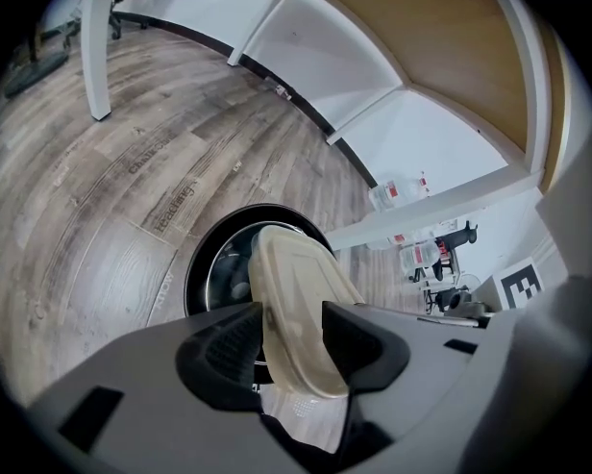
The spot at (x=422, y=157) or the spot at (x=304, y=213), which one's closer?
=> The spot at (x=304, y=213)
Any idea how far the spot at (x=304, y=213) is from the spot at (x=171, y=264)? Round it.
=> Approximately 0.53 m
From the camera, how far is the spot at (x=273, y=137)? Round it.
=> Approximately 0.66 m
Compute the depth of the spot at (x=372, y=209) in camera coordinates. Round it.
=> Approximately 1.35 m
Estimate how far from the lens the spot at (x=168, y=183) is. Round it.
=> Approximately 0.33 m
